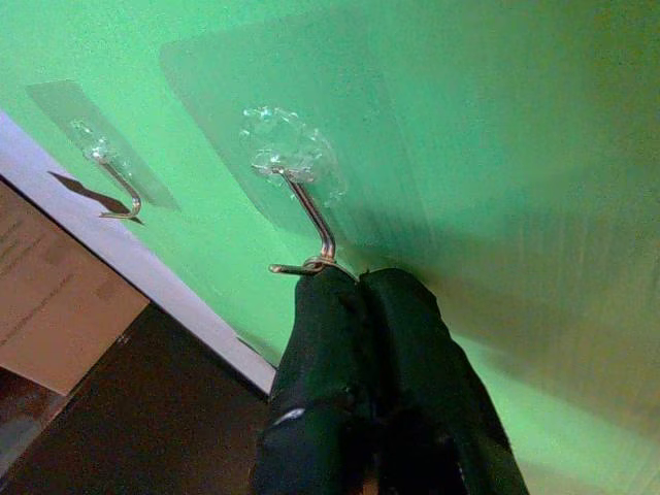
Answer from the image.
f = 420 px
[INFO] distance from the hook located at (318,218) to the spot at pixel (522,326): 52 mm
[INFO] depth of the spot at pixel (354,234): 97 mm
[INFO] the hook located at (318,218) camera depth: 96 mm
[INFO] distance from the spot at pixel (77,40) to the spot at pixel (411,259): 96 mm
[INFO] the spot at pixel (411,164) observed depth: 72 mm
